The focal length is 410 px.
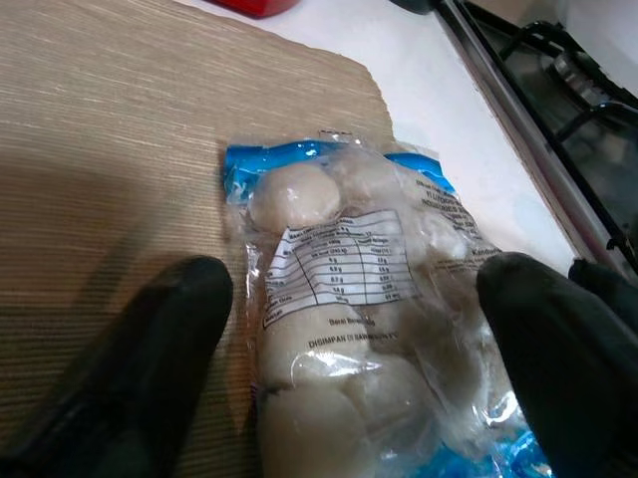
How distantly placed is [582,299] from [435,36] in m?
0.297

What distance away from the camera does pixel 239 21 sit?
0.194 meters

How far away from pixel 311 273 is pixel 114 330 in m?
0.047

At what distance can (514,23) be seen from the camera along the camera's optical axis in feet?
1.303

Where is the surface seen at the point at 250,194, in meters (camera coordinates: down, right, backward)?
(-0.015, -0.023, -0.130)

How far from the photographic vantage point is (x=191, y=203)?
0.121 m

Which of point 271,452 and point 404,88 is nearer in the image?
point 271,452

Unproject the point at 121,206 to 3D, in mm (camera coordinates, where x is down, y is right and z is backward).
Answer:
(-10, -55, -112)

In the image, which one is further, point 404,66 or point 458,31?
point 458,31

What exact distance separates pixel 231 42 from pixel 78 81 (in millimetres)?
75

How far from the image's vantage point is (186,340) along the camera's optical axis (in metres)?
0.074

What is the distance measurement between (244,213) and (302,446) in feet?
0.235

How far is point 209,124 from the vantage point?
144mm

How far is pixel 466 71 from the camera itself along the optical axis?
0.303 m

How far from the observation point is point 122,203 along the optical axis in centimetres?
11.2

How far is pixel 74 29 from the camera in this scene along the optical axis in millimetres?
141

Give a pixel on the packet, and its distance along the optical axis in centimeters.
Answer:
(349, 298), 9.9 centimeters

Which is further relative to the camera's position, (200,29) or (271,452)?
(200,29)
